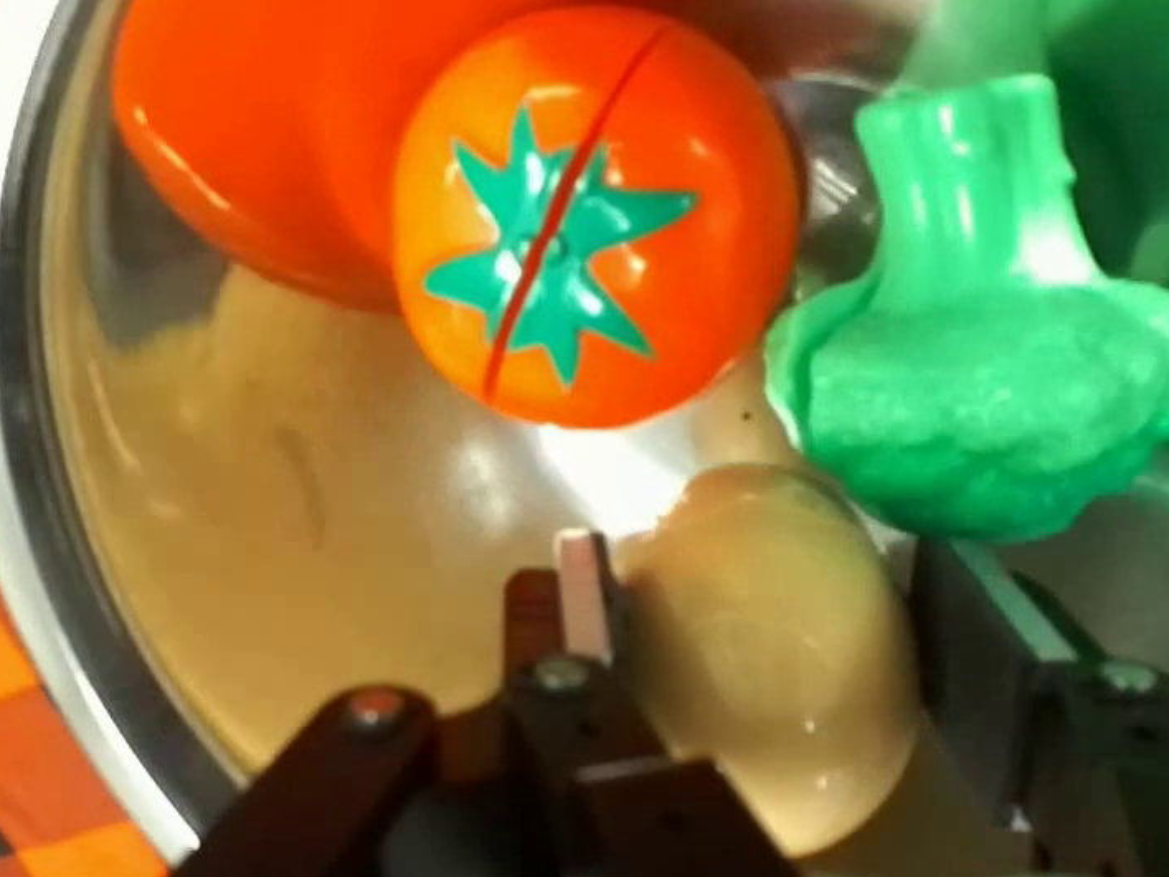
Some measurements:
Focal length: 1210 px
Question: how wide the tomato is?
Answer: 5.6 cm.

Question: How much is the distance from the tomato near (596,218) to the egg near (776,659)?
Answer: 6.0 cm.

